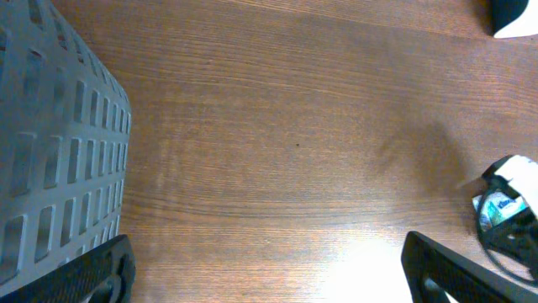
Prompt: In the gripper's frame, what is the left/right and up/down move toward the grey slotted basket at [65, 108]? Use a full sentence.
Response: Relative to where the gripper currently aims, the grey slotted basket lies 0.112 metres to the left and 0.028 metres up.

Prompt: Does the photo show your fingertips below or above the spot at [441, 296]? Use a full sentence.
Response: The fingertips appear above the spot at [441, 296] in the photo.

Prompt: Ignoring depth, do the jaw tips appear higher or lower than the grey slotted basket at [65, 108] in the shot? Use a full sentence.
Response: The jaw tips are lower in the shot.

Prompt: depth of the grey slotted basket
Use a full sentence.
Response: By my estimate, the grey slotted basket is 0.149 metres from the camera.

